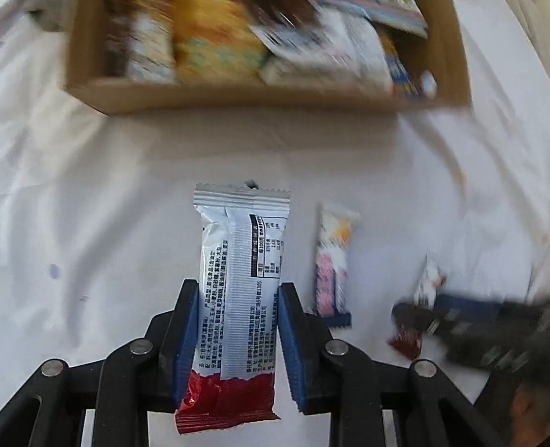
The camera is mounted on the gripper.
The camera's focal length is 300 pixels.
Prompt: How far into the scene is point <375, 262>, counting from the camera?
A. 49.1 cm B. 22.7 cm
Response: B

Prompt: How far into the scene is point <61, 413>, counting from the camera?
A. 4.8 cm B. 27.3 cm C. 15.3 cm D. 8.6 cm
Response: A

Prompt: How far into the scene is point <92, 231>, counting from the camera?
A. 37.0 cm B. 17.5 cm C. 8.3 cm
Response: B

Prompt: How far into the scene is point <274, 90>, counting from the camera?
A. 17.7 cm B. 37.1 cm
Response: A

